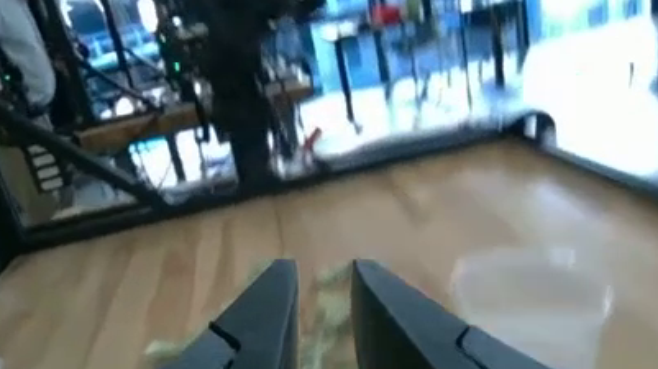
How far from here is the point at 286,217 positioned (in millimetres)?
673

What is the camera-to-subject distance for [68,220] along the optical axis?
0.777 metres

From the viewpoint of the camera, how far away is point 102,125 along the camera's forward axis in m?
1.830

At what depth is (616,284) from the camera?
419 mm

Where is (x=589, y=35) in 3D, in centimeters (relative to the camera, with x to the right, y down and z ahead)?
(200.5, -115.3, 433.7)

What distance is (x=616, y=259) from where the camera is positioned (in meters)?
0.452

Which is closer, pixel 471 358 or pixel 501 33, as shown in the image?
pixel 471 358

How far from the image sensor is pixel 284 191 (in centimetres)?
76.6

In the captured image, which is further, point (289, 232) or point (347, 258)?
point (289, 232)

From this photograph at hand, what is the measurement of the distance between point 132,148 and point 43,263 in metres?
1.161

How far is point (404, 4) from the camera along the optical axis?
4069mm

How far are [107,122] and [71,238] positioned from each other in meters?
1.218

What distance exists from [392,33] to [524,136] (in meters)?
3.510

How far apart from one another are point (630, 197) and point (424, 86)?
3.803 meters

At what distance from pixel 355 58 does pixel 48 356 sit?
382.0 centimetres

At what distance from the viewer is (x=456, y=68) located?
4.278 metres

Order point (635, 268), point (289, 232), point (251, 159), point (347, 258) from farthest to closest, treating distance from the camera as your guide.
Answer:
point (251, 159), point (289, 232), point (347, 258), point (635, 268)

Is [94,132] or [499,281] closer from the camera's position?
[499,281]

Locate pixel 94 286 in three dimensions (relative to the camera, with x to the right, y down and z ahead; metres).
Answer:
(-0.266, 0.115, 0.581)

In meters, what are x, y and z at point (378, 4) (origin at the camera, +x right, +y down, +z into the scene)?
(0.352, -1.328, 4.025)

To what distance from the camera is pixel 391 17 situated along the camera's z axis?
4.069 m

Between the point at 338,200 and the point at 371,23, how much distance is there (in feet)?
11.733

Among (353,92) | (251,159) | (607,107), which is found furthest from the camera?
(353,92)
